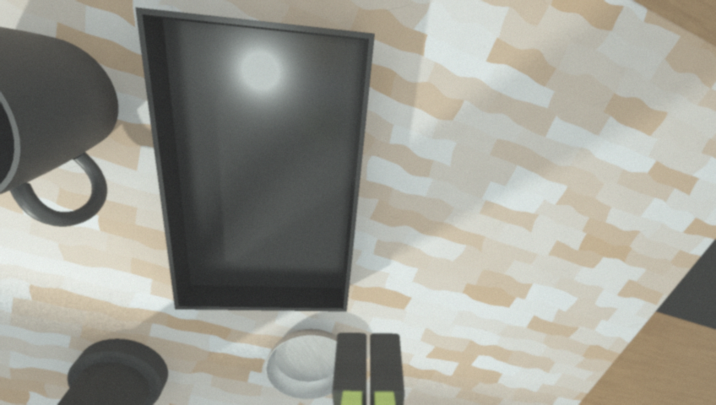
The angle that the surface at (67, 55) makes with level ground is 85 degrees.
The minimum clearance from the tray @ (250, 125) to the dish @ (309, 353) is 43 millimetres.
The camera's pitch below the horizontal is 67 degrees.
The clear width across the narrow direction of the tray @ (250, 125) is 147 millimetres.
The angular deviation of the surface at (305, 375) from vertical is 90 degrees.
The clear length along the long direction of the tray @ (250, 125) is 230 millimetres.
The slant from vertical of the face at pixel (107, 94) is 6 degrees.
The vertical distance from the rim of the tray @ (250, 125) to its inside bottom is 31 millimetres.
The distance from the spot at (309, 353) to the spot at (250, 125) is 253 millimetres.
